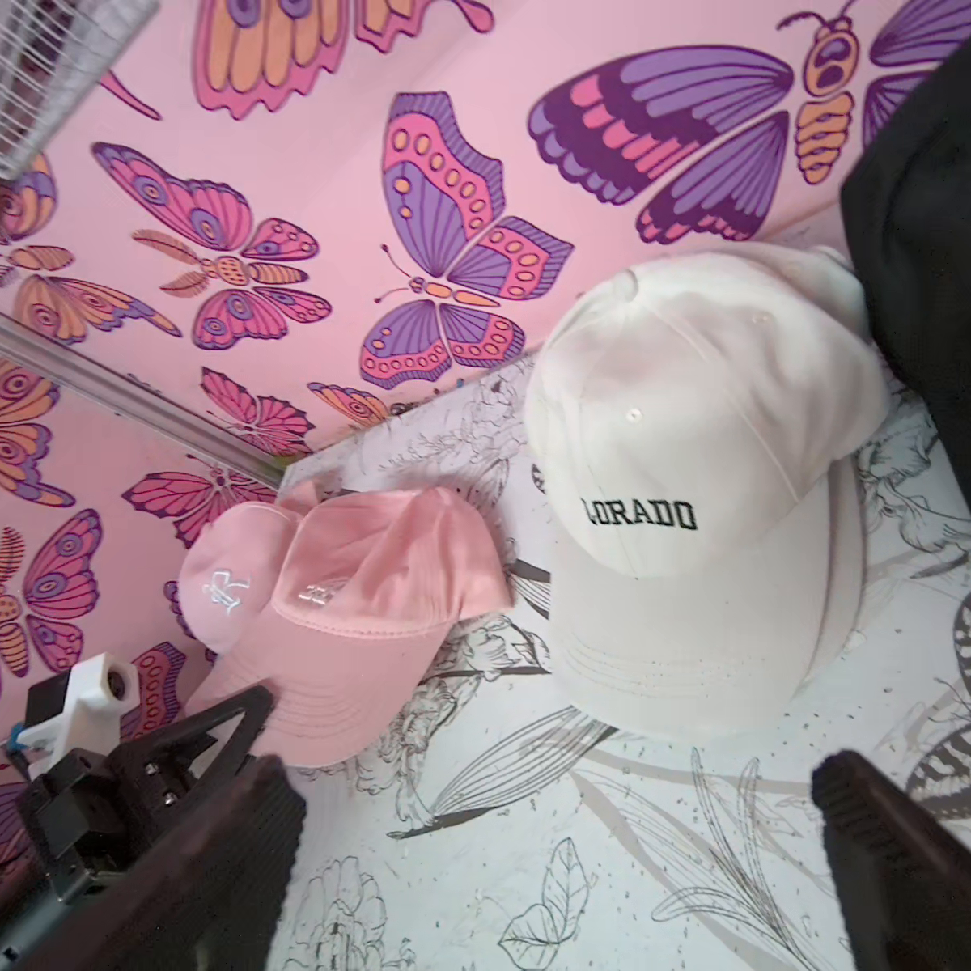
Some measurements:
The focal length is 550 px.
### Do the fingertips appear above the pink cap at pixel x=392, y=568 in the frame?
no

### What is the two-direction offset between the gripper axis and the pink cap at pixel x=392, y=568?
11.6 cm to the left, 13.7 cm down

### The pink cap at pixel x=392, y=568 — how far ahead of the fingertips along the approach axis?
25.3 cm

